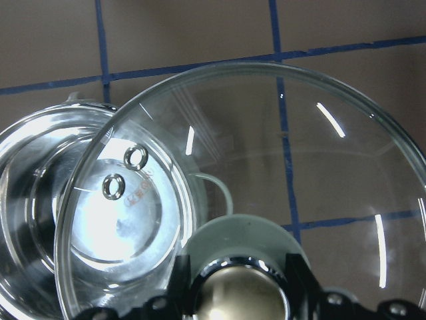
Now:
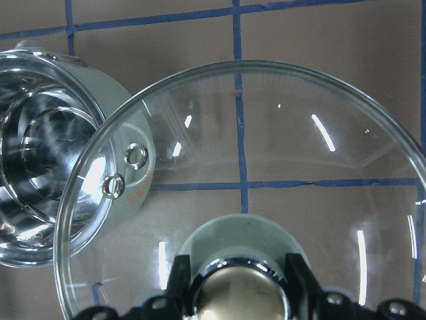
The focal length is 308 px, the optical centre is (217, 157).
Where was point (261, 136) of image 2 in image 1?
[310, 176]
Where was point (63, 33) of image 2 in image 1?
[98, 82]
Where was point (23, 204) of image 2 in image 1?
hidden
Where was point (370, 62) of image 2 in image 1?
[406, 100]
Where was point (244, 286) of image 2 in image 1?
moved
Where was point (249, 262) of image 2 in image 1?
moved
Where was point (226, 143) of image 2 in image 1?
[275, 185]
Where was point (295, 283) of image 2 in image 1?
on the gripper
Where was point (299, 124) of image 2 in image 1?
[348, 162]
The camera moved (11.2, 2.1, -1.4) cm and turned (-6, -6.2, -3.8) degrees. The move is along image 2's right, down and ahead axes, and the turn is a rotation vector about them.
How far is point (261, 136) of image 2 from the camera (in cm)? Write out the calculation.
Same point in image 1: (310, 176)
Lens distortion: small
Corrected for the turn = (310, 176) rotated by (6, 6.2, 3.8) degrees = (347, 151)
Parallax in x = 347 − 261 = 86 px
Pixels from centre = 347 − 217 = 130 px
Depth = (focal length × move right − pixels from centre × move ahead) ÷ parallax = (308 × 11.2 − 130 × (-1.4)) ÷ 86 = (3449.6 − (-182)) ÷ 86 = 3631.6 ÷ 86 = 42.2 cm
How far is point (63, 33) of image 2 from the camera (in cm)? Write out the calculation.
Same point in image 1: (98, 82)
Lens distortion: small
Corrected for the turn = (98, 82) rotated by (6, 6.2, 3.8) degrees = (138, 43)
Parallax in x = 138 − 63 = 75 px
Pixels from centre = 138 − 217 = -79 px
Depth = (focal length × move right − pixels from centre × move ahead) ÷ parallax = (308 × 11.2 − (-79) × (-1.4)) ÷ 75 = (3449.6 − 110.6) ÷ 75 = 3339 ÷ 75 = 44.5 cm
